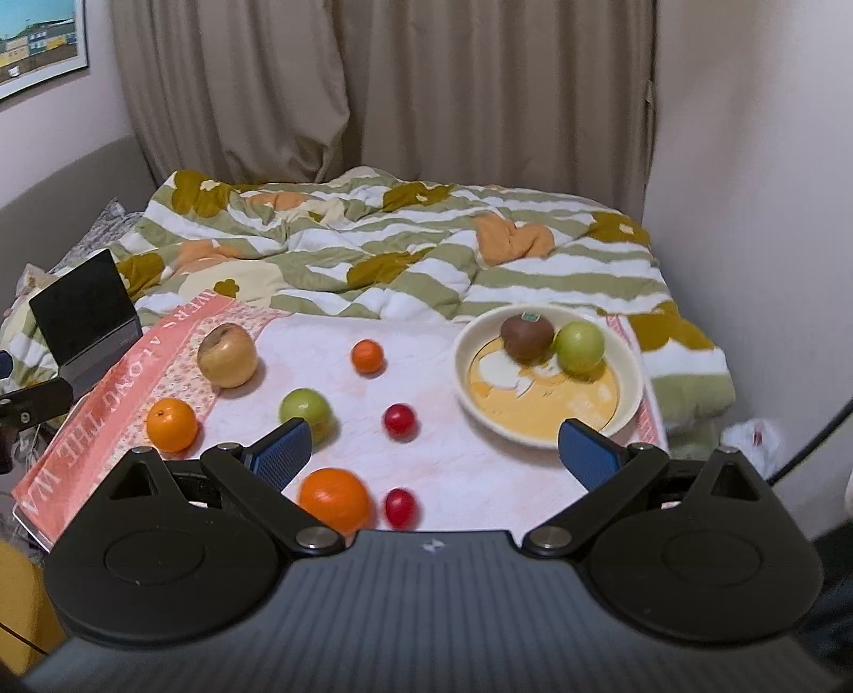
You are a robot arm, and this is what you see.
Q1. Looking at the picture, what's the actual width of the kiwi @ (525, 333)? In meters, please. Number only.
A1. 0.058

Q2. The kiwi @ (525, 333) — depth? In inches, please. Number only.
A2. 16.3

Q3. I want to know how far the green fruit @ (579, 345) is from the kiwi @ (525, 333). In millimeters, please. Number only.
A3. 58

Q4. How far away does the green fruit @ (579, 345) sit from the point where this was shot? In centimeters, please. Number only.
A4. 39.0

